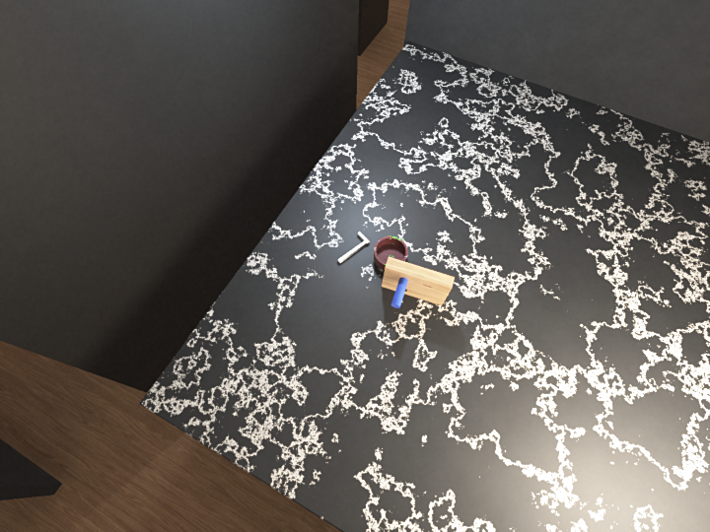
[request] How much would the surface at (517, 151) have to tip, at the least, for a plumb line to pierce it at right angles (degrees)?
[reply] About 0°
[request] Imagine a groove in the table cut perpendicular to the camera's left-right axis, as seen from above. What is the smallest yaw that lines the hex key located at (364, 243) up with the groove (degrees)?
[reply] About 49°
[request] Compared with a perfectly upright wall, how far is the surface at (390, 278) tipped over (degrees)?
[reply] About 0°
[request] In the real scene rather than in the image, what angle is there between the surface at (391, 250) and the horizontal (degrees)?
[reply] About 1°
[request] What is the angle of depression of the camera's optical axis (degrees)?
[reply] About 63°
